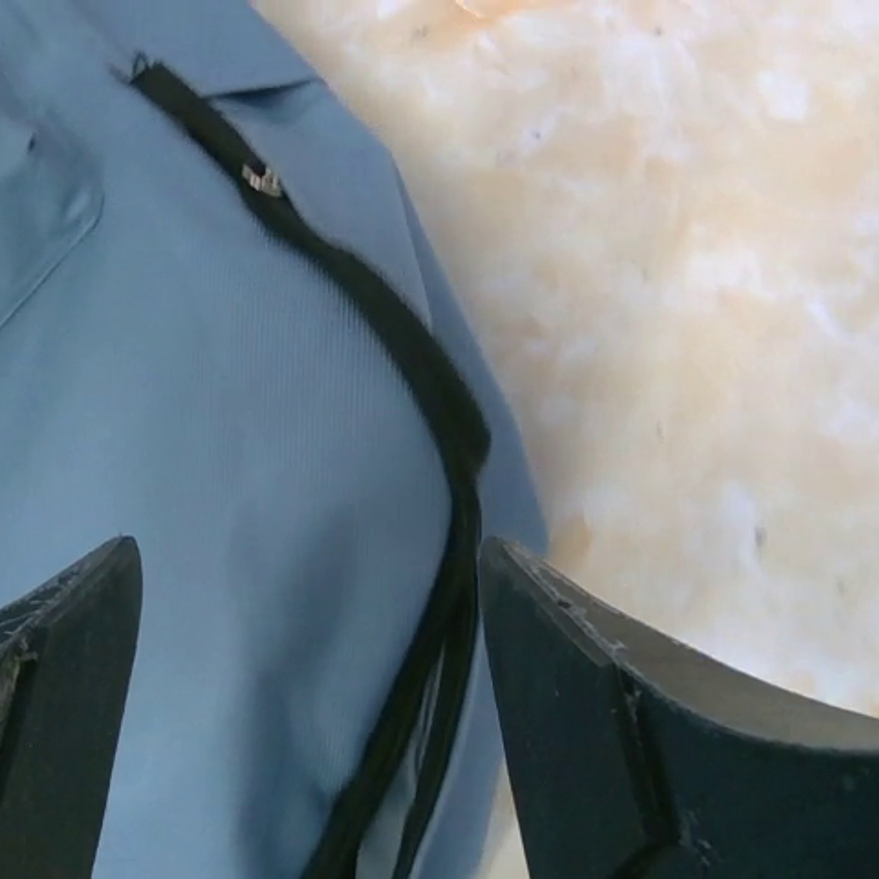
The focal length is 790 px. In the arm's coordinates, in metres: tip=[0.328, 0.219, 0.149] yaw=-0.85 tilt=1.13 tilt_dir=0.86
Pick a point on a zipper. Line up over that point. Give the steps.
Zipper: at (420, 713)
Going straight down, the gripper lands at: (366, 571)
Offset right in the picture ≈ 0.009 m
Offset up in the picture ≈ -0.033 m
Picture right, in the arm's axes = (cos(yaw), sin(yaw)) = (cos(-0.85), sin(-0.85)) = (0.660, -0.751)
Picture up, in the arm's axes = (-sin(yaw), cos(yaw)) = (0.751, 0.660)
Move = offset right × picture right + offset up × picture up = 0.009 × (0.660, -0.751) + (-0.033) × (0.751, 0.660) = (-0.019, -0.029) m
Goal = tip + move = (0.328, 0.219) + (-0.019, -0.029) = (0.309, 0.190) m
Length of the move = √((-0.019)² + (-0.029)²) = 0.035 m
Lined up before moving (within 0.02 m)? 0.035 ≥ 0.02, so no
